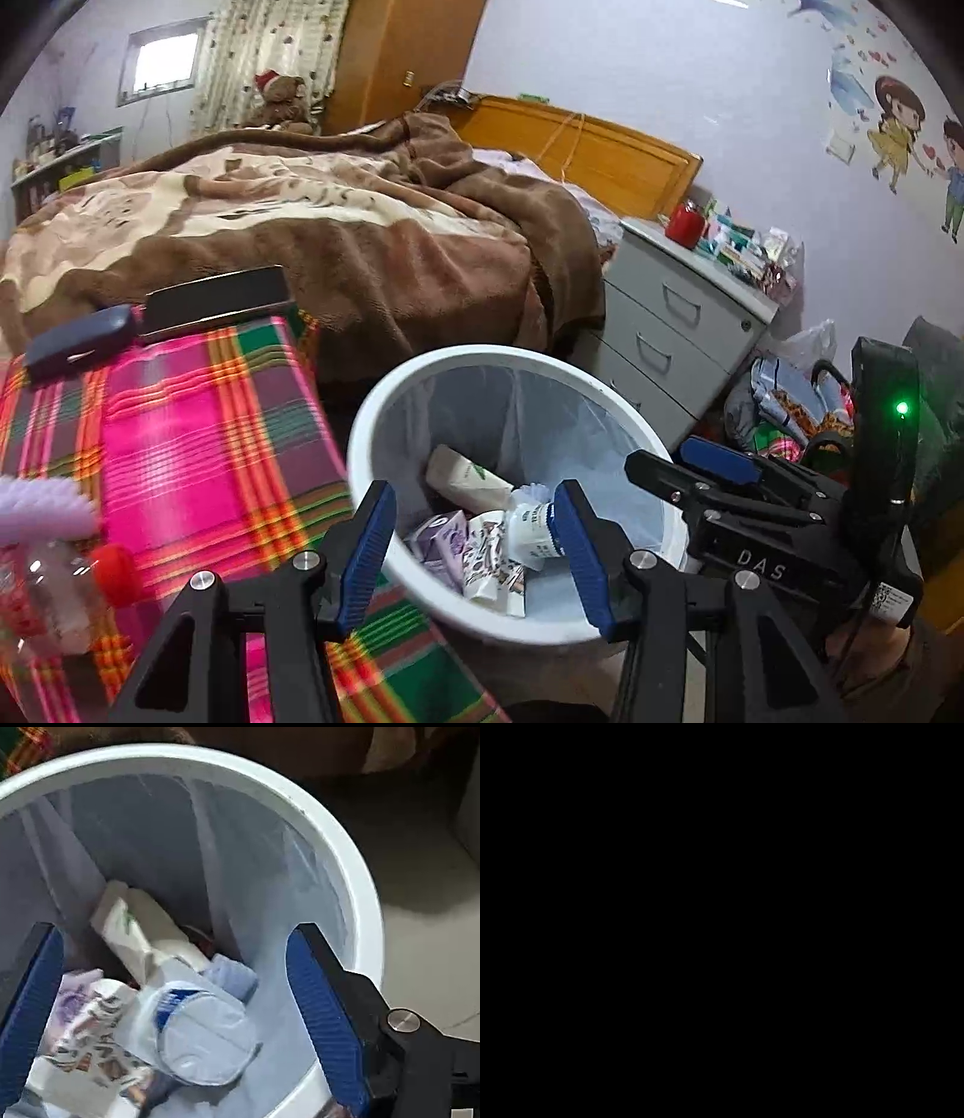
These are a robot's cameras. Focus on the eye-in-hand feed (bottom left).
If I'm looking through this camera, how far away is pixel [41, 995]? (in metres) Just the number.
0.095
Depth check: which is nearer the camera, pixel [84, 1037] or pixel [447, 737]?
pixel [84, 1037]
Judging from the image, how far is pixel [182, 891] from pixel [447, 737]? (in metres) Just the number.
0.525
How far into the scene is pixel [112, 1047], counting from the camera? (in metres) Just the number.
0.250
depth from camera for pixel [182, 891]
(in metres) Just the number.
0.317
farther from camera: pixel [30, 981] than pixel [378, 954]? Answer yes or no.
No
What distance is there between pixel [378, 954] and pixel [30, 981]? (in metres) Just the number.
0.125
